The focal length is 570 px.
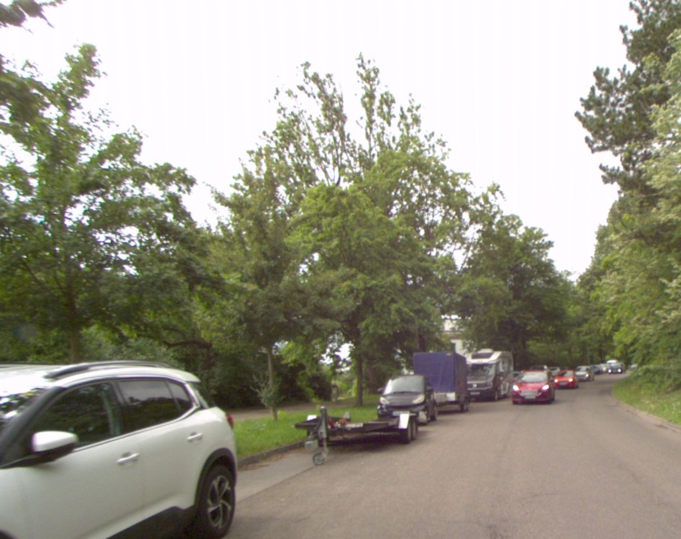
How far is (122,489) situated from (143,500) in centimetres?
27

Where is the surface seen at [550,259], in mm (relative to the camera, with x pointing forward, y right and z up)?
(46368, 17707, 1117)

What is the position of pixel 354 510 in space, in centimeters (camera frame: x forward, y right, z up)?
(677, 17, -293)

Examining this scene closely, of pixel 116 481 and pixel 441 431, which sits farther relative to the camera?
pixel 441 431

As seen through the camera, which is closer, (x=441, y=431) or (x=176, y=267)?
(x=176, y=267)

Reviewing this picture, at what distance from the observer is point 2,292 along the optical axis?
10564mm

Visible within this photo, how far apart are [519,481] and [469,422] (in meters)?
11.2

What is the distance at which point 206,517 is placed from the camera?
5.39 meters

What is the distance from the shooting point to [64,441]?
14.7 feet

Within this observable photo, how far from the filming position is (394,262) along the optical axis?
27.1 m

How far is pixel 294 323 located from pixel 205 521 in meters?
11.0

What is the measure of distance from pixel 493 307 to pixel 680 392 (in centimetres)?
2472

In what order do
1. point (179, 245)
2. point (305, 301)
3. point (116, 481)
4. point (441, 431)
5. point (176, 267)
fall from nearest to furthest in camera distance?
point (116, 481)
point (179, 245)
point (176, 267)
point (441, 431)
point (305, 301)

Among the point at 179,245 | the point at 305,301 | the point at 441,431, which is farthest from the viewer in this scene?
the point at 305,301

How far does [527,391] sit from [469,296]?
35.0 feet

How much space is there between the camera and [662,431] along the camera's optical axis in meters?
11.3

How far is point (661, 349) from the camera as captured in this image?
73.8ft

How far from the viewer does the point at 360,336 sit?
25749 mm

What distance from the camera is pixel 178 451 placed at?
16.8 ft

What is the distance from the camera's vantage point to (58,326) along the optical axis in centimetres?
1032

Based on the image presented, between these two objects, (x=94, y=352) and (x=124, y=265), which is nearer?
(x=124, y=265)

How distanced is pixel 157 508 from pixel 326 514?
2.56 meters

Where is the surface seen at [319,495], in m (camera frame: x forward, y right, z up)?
(7.76, -0.28, -3.10)
